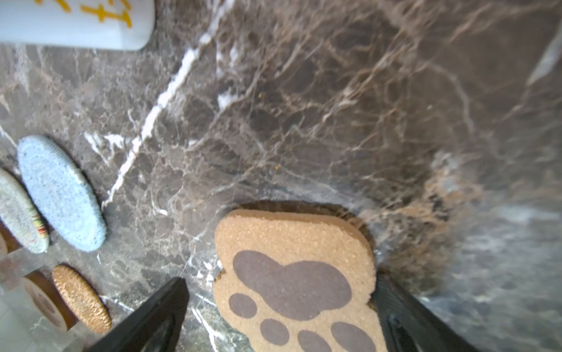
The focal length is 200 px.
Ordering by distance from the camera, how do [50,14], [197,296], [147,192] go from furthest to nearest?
[197,296] → [147,192] → [50,14]

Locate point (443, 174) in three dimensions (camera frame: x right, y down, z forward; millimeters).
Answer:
(60, 0, 72)

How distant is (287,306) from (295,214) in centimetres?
5.5

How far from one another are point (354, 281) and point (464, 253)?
0.145ft

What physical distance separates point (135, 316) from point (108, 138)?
120 mm

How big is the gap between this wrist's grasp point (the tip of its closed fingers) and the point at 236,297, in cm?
4.9

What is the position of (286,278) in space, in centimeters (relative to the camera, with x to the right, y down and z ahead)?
(0.3, 5.2, 10.5)

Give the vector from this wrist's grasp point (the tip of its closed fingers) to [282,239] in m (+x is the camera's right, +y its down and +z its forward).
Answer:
(0.002, -0.020, 0.003)

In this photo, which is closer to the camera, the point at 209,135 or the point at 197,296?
the point at 209,135

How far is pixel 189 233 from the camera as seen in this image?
139mm

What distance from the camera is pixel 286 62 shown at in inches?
3.12

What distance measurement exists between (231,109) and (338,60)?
2.02 inches

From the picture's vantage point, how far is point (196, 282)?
0.509 feet

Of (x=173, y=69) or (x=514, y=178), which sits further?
(x=173, y=69)

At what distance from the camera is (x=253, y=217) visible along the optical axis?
0.101 meters

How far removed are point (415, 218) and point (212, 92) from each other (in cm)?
10.5

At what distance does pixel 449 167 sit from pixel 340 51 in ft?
0.182

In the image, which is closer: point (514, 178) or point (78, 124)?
point (514, 178)

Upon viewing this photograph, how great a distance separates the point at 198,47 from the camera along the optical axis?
0.091 m

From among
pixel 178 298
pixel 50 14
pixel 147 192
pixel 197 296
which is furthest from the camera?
pixel 197 296

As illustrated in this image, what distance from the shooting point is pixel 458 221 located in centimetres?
7.5

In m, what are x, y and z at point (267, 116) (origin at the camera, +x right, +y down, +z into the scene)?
(-0.006, -0.025, 0.090)

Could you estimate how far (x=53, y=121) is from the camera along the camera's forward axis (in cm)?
15.5

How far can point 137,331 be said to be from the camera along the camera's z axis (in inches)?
2.50

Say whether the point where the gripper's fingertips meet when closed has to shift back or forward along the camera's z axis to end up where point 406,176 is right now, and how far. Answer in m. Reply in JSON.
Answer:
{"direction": "back", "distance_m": 0.018}

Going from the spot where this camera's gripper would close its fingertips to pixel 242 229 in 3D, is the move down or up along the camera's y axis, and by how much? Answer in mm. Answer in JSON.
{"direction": "up", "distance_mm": 23}

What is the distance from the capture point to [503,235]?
0.071 m
